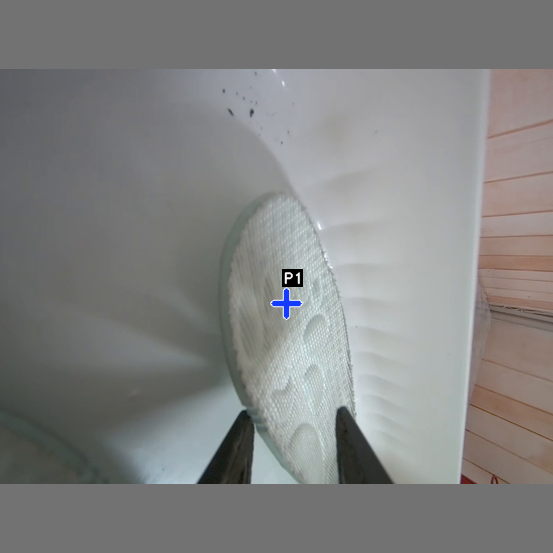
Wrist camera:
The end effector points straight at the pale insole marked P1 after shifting 5 millimetres to the left and 30 millimetres up.
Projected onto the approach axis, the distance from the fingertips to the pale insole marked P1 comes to 34 millimetres.
